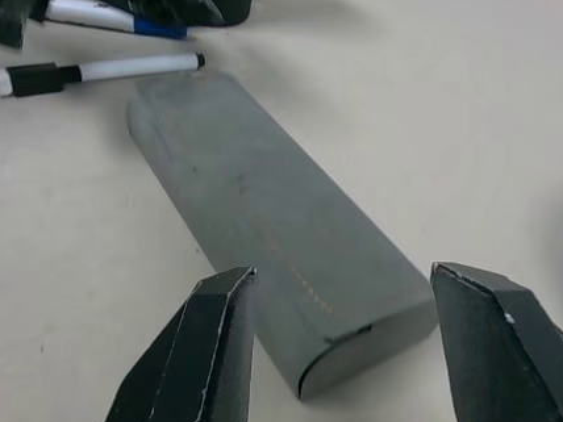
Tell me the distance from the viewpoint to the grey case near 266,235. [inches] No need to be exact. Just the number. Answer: 7
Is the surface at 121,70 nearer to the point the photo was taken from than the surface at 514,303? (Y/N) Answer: N
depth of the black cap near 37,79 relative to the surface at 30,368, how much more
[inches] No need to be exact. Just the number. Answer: 4
